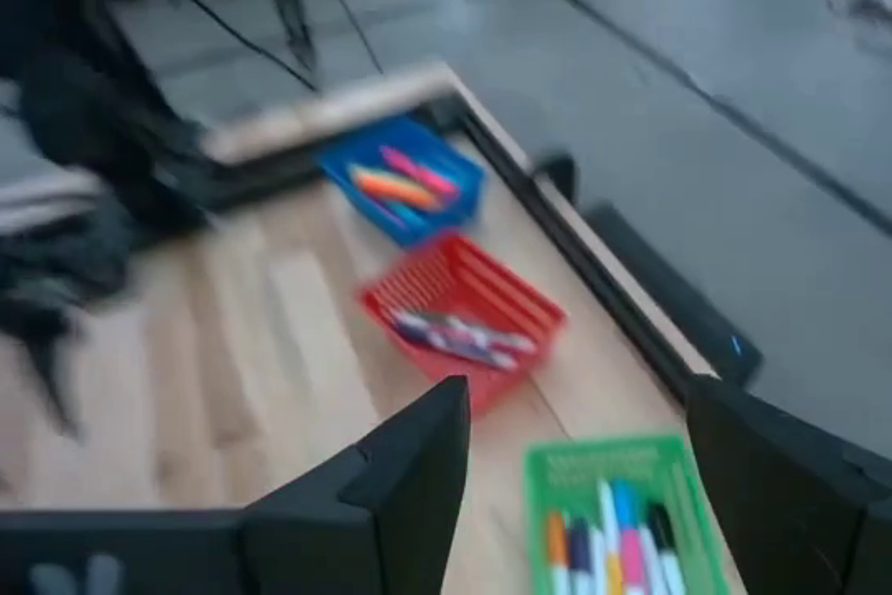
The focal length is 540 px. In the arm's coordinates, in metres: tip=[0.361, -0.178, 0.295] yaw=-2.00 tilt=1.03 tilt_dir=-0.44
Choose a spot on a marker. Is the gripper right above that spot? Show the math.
Marker: pixel (659, 521)
Going straight down, the gripper lands: below the picture
Offset right in the picture ≈ 0.086 m
Offset up in the picture ≈ 0.058 m
Picture right, in the arm's axes = (cos(yaw), sin(yaw)) = (cos(-2.00), sin(-2.00)) = (-0.416, -0.909)
Picture up, in the arm's axes = (-sin(yaw), cos(yaw)) = (0.909, -0.416)
Move = offset right × picture right + offset up × picture up = 0.086 × (-0.416, -0.909) + 0.058 × (0.909, -0.416) = (0.017, -0.102) m
Target = tip + move = (0.361, -0.178) + (0.017, -0.102) = (0.378, -0.280) m
Length of the move = √(0.017² + (-0.102)²) = 0.103 m
Lined up (within 0.02 m)? 0.103 ≥ 0.02, so no
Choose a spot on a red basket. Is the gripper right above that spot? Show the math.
Red basket: pixel (446, 280)
Going straight down, the gripper lands: below the picture
Offset right in the picture ≈ -0.087 m
Offset up in the picture ≈ 0.287 m
Picture right, in the arm's axes = (cos(yaw), sin(yaw)) = (cos(-2.00), sin(-2.00)) = (-0.416, -0.909)
Picture up, in the arm's axes = (-sin(yaw), cos(yaw)) = (0.909, -0.416)
Move = offset right × picture right + offset up × picture up = -0.087 × (-0.416, -0.909) + 0.287 × (0.909, -0.416) = (0.297, -0.040) m
Target = tip + move = (0.361, -0.178) + (0.297, -0.040) = (0.658, -0.218) m
Length of the move = √(0.297² + (-0.040)²) = 0.300 m
Lined up (within 0.02 m)? 0.300 ≥ 0.02, so no
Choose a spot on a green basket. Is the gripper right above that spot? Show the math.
Green basket: pixel (648, 461)
Going straight down, the gripper lands: below the picture
Offset right in the picture ≈ 0.079 m
Offset up in the picture ≈ 0.094 m
Picture right, in the arm's axes = (cos(yaw), sin(yaw)) = (cos(-2.00), sin(-2.00)) = (-0.416, -0.909)
Picture up, in the arm's axes = (-sin(yaw), cos(yaw)) = (0.909, -0.416)
Move = offset right × picture right + offset up × picture up = 0.079 × (-0.416, -0.909) + 0.094 × (0.909, -0.416) = (0.053, -0.111) m
Target = tip + move = (0.361, -0.178) + (0.053, -0.111) = (0.414, -0.289) m
Length of the move = √(0.053² + (-0.111)²) = 0.123 m
Lined up (within 0.02 m)? 0.123 ≥ 0.02, so no
